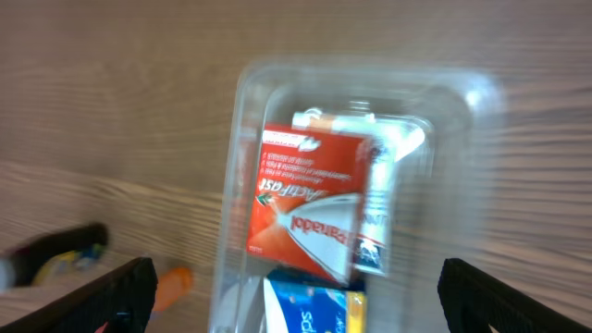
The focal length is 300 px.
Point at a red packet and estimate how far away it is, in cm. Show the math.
Pixel: (313, 162)
Edges: (298, 268), (318, 132)
Apparent size = √((318 - 298)² + (268 - 132)²) = 137 px
Physical size ≈ 8.5 cm
Depth = focal length × physical size / apparent size = 300 × 8.5 / 137 = 18.6 cm
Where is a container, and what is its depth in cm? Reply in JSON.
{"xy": [449, 97], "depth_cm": 22.8}
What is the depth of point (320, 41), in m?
0.253
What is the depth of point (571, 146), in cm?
20.8
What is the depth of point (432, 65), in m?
0.230
